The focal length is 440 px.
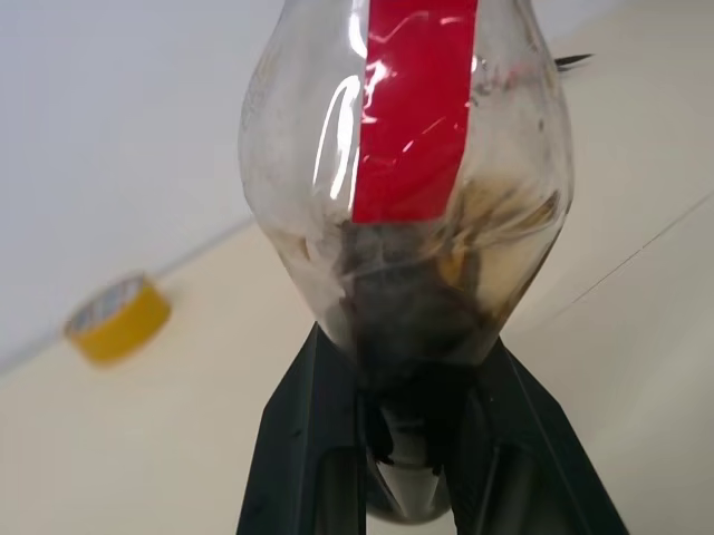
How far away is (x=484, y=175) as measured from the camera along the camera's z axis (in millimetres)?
67

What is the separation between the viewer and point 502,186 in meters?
0.069

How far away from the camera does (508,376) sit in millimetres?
68

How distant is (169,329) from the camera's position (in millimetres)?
426

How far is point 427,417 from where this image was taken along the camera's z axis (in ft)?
0.220

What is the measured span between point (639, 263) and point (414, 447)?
0.228 meters

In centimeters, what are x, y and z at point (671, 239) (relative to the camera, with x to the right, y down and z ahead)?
(17.9, -1.8, 24.9)

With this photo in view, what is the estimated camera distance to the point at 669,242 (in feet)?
0.809

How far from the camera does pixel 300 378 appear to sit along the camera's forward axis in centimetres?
6.6

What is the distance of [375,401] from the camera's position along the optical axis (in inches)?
2.60

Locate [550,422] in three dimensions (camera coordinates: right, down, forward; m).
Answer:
(0.028, 0.022, 0.063)

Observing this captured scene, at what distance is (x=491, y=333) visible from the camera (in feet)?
0.225

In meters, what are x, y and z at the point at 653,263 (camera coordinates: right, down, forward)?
(0.162, -0.003, 0.238)
